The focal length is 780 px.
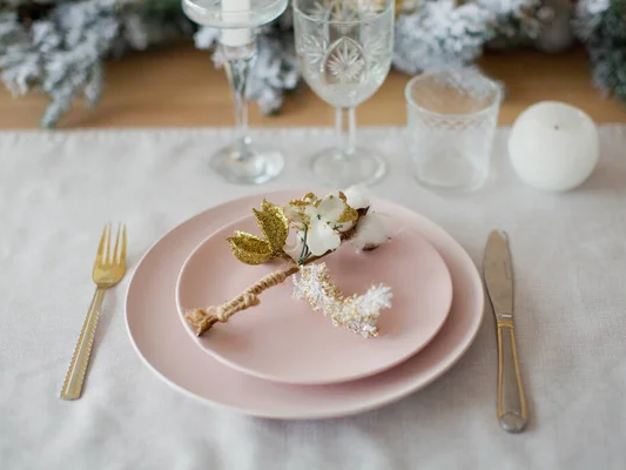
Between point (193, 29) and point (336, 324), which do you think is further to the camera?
point (193, 29)

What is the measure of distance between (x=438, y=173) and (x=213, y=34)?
41cm

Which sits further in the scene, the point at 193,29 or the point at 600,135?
the point at 193,29

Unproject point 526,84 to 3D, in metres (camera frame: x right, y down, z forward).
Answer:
(0.33, -0.23, 1.20)

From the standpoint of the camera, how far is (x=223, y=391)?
2.23 ft

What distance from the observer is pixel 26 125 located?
1.14 m

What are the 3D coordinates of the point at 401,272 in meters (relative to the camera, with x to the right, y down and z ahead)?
(0.09, 0.04, 0.79)

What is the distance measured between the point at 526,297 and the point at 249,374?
32cm

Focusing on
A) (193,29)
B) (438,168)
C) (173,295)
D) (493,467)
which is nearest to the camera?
(493,467)

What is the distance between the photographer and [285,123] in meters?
1.15

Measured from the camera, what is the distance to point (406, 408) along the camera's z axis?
0.70 metres

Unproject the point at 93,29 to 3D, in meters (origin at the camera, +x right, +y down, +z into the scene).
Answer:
(-0.33, -0.31, 1.19)

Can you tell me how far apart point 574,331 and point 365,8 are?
51cm

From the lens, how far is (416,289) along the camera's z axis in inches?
30.2

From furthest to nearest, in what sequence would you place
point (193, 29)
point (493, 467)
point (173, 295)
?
point (193, 29) > point (173, 295) > point (493, 467)

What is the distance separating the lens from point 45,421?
0.70 metres

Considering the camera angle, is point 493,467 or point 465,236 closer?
point 493,467

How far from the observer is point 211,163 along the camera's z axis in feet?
3.45

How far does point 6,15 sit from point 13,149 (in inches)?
10.0

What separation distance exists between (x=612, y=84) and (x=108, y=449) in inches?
35.2

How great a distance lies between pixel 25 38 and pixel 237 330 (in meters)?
0.71

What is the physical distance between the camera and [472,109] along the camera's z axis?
40.6 inches

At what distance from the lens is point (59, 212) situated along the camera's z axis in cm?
97
